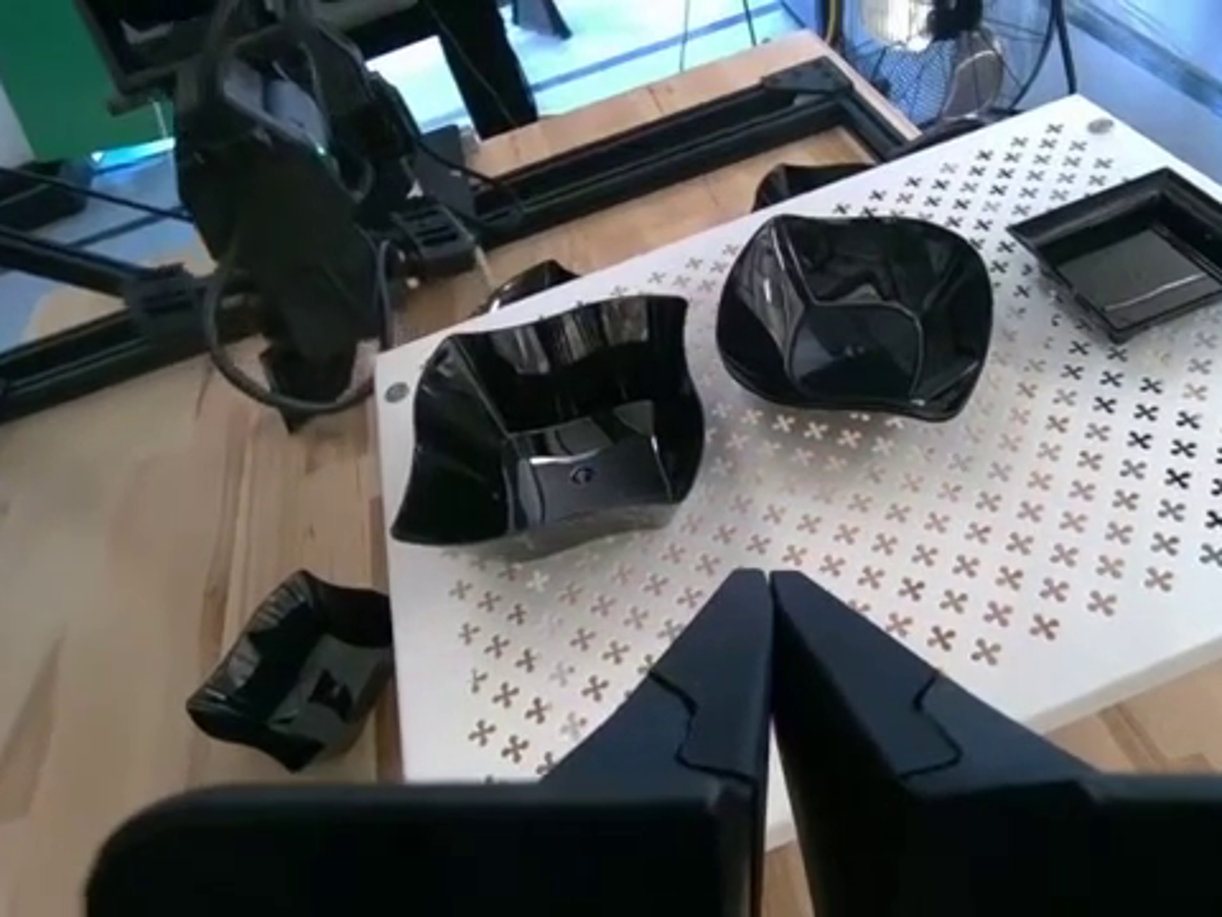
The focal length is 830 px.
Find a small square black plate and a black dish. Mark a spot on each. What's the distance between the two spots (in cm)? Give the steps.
Small square black plate: pixel (1149, 253), depth ≈ 27.2 cm
Black dish: pixel (854, 317), depth ≈ 26.5 cm
Difference in the image plane ≈ 10.2 cm
Depth difference = 27.2 − 26.5 = 0.7 cm
Total distance = √(difference in the image plane² + depth difference²) = √(10.2² + 0.7²) = 10.2 cm
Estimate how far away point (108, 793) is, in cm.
40.8
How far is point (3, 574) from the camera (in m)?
0.53
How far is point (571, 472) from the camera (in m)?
0.26
